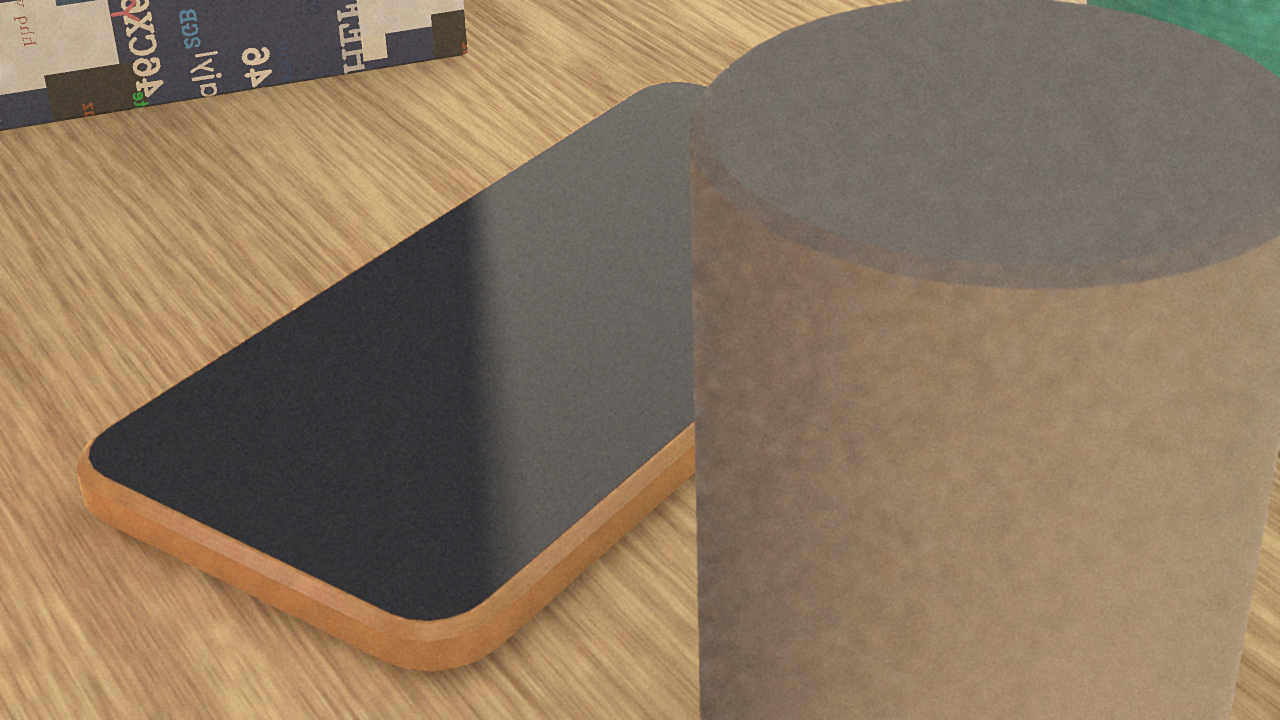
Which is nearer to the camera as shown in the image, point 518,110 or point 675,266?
point 675,266

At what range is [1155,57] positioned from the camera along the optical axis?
194 mm

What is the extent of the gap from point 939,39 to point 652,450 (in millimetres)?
93

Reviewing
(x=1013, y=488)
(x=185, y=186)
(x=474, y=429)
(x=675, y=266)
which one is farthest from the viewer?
(x=185, y=186)

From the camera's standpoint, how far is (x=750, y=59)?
0.643ft

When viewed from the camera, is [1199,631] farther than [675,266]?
No

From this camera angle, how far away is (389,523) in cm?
26.2

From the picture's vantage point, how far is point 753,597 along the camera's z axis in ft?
0.638

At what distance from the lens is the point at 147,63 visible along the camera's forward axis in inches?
15.24

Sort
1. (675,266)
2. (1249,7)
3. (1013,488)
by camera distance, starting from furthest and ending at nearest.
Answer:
(675,266)
(1249,7)
(1013,488)

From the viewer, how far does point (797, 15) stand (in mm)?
421

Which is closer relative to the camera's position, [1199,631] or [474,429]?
[1199,631]

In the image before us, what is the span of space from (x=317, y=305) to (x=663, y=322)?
5.5 cm

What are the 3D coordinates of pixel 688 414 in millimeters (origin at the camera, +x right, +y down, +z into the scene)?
(7, 8, 282)

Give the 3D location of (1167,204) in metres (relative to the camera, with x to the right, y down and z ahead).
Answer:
(0.046, -0.013, 0.168)

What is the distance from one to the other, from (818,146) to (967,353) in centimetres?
2.7

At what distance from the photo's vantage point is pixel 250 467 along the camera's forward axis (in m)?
0.274

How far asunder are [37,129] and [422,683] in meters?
0.186

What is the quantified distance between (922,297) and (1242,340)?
30 millimetres

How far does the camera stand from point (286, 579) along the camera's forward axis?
25.5 centimetres

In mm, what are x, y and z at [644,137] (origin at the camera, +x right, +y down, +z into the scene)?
(1, -41, 356)

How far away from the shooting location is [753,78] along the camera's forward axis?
0.192 meters

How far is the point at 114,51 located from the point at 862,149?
0.243m
